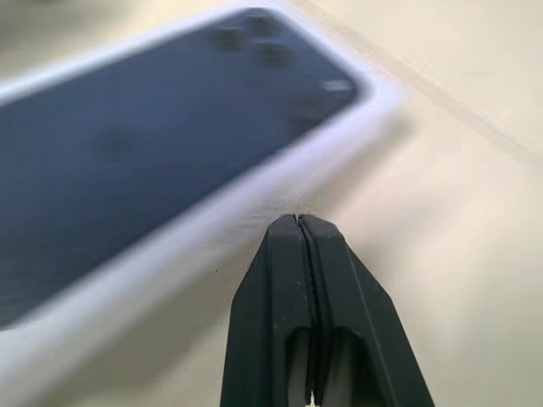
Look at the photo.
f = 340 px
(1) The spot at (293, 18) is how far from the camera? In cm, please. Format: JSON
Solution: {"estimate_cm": 14.7}
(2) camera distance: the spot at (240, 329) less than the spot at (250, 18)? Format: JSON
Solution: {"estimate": true}
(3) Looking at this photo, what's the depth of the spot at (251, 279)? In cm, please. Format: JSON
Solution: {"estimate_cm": 6.9}
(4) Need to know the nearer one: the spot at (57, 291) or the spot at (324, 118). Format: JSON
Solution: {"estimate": "spot at (57, 291)"}
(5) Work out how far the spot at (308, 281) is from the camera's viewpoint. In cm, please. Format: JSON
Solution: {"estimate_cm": 6.8}
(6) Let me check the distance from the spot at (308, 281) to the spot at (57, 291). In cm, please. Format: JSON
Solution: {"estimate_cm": 6.3}
